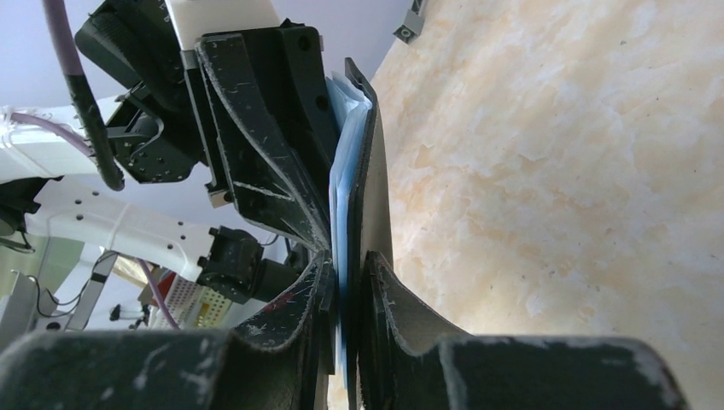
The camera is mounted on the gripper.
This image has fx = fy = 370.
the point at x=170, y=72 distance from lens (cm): 24.9
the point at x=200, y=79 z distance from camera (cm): 19.2
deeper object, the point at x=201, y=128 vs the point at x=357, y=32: point at x=357, y=32
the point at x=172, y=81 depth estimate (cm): 25.5
